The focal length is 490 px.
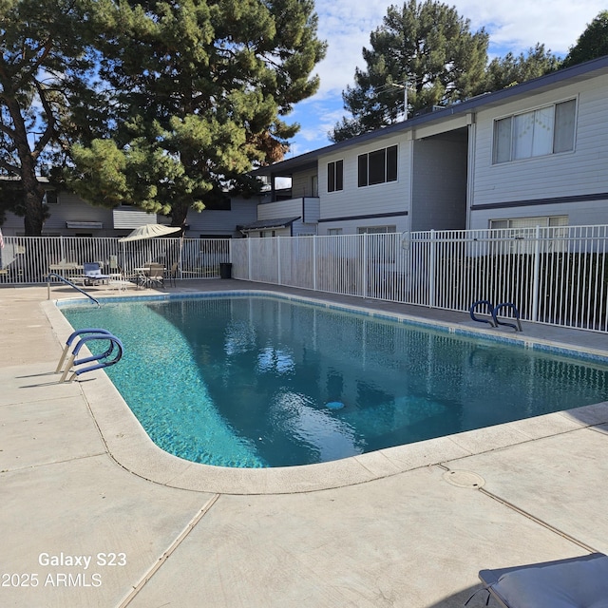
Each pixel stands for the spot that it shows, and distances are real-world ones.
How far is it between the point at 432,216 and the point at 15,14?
1907 centimetres

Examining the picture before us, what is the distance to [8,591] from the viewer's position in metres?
2.40

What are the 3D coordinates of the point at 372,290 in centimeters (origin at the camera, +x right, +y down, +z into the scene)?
(215, -43, 1527)

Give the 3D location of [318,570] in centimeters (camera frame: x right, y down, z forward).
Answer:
(8, 139, 255)

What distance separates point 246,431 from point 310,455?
3.17 feet

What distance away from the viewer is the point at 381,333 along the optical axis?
35.9 ft

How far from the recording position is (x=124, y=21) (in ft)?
67.5

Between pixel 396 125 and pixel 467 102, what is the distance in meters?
3.13

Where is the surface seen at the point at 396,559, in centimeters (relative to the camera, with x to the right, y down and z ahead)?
(50, 138, 265)

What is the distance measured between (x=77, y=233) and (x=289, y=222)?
575 inches

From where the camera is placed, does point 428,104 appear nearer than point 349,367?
No

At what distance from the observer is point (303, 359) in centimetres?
888

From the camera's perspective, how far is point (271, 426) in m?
5.75

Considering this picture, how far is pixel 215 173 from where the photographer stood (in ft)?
81.5

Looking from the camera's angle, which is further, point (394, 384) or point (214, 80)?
point (214, 80)

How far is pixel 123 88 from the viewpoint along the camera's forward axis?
80.2 ft

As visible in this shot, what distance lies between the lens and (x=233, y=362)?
8.72 meters

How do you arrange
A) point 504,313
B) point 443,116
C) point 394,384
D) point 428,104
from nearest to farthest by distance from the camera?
point 394,384, point 504,313, point 443,116, point 428,104

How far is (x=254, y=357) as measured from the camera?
904cm

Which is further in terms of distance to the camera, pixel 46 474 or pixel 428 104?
pixel 428 104

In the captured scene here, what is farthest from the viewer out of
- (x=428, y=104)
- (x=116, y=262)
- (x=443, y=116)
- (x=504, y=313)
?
(x=428, y=104)

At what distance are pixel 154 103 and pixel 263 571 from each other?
2526 cm

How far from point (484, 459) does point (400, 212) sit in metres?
15.2
